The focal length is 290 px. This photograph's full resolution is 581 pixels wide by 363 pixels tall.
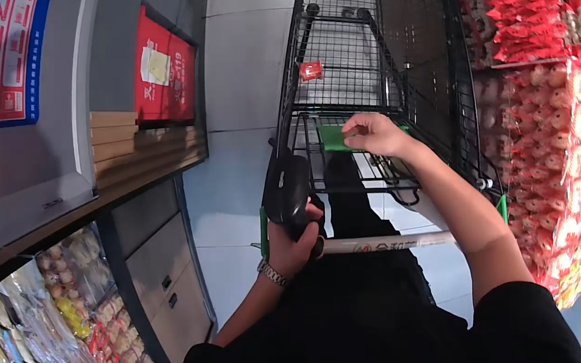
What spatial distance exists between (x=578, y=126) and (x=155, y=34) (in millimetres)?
1115

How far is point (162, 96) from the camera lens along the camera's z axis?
0.89 meters

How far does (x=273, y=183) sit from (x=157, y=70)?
0.67m

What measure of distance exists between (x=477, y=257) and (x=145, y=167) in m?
0.78

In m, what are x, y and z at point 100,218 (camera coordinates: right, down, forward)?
(-0.611, 0.128, 0.751)

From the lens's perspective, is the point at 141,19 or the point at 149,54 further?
the point at 149,54

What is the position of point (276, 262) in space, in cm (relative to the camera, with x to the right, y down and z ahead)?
(-2.5, 12.7, 43.3)

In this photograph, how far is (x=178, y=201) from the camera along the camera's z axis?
51.66 inches

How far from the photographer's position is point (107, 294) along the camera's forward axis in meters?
0.70

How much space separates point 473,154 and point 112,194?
87.2 cm

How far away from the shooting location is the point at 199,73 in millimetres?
1173

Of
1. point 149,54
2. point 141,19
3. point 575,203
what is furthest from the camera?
point 149,54

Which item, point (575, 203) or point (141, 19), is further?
point (141, 19)

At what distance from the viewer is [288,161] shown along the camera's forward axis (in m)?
0.41

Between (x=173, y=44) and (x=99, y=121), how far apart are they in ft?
1.83

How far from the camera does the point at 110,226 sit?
30.70 inches

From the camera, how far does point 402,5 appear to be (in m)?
0.76

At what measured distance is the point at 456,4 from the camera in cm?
55.0

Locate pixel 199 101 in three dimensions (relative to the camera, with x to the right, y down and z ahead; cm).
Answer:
(-42.9, -35.4, 122.6)

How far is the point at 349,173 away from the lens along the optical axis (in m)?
1.09

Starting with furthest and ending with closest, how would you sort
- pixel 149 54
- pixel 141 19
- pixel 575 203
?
1. pixel 149 54
2. pixel 141 19
3. pixel 575 203

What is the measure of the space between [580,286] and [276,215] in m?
0.71
